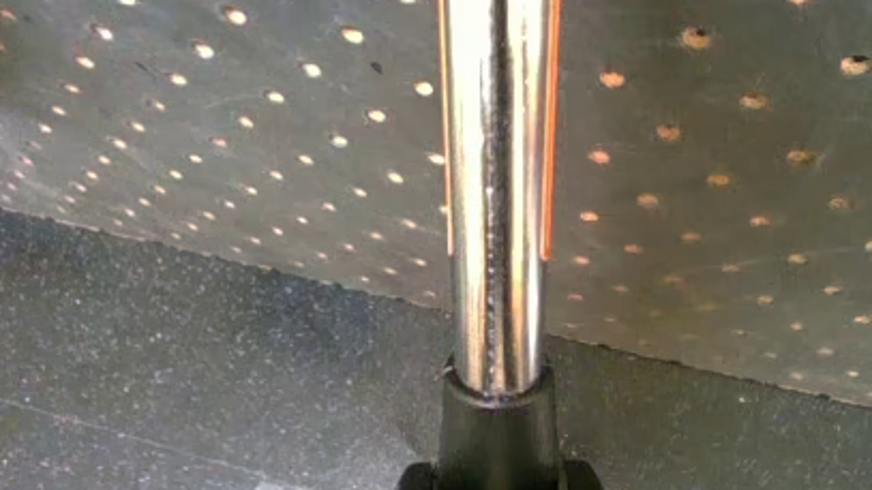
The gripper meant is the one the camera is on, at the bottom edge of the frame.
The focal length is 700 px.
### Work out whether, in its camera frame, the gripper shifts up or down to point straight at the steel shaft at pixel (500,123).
Up.

